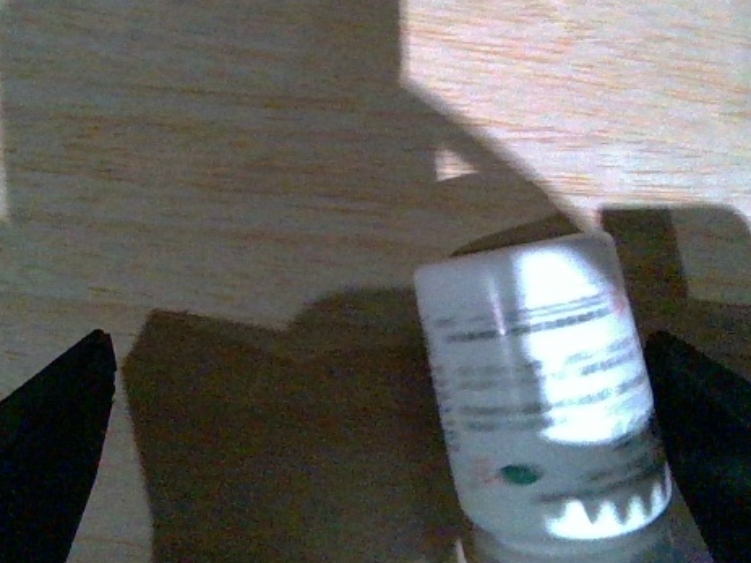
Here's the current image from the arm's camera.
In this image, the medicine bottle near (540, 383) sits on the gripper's right.
